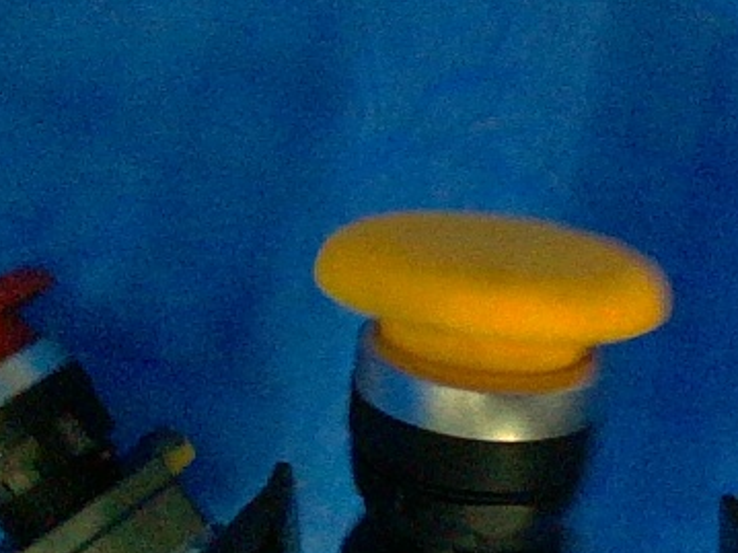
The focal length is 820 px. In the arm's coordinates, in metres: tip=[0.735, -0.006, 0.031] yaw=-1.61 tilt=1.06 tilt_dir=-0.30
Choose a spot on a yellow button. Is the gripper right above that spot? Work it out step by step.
Yellow button: at (492, 356)
Where the gripper would land: (505, 507)
Gap right in the picture ≈ -0.010 m
Gap up in the picture ≈ 0.013 m
Picture right, in the arm's axes = (cos(yaw), sin(yaw)) = (cos(-1.61), sin(-1.61)) = (-0.039, -0.999)
Picture up, in the arm's axes = (-sin(yaw), cos(yaw)) = (0.999, -0.039)
Move = gap right × picture right + gap up × picture up = -0.010 × (-0.039, -0.999) + 0.013 × (0.999, -0.039) = (0.013, 0.009) m
Goal = tip + move = (0.735, -0.006) + (0.013, 0.009) = (0.748, 0.003) m
Length of the move = √(0.013² + 0.009²) = 0.016 m
Lined up (within 0.02 m)? 0.016 < 0.02, so yes
